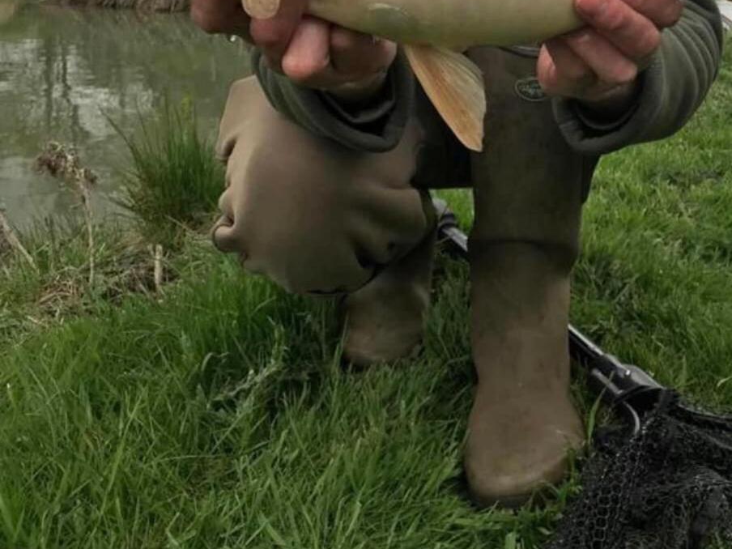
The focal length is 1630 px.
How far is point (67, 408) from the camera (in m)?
1.36
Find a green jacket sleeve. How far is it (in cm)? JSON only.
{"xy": [700, 10], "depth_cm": 149.5}
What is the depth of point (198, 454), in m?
1.32
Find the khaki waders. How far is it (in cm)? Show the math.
Pixel: (394, 242)
Edge pixels: (241, 81), (580, 419)
Size in pixels = sqrt((580 - 241)^2 + (419 - 81)^2) = 479 px
Real size ≈ 41.4 cm
Depth = focal length * real size / size in pixels = 1630 * 41.4 / 479 = 140.9 cm
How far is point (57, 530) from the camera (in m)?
1.22
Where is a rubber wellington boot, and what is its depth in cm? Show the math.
Pixel: (519, 375)
Edge pixels: (517, 505), (521, 244)
Size in pixels = sqrt((521 - 517)^2 + (505 - 244)^2) = 261 px
Real size ≈ 22.2 cm
Depth = focal length * real size / size in pixels = 1630 * 22.2 / 261 = 138.6 cm
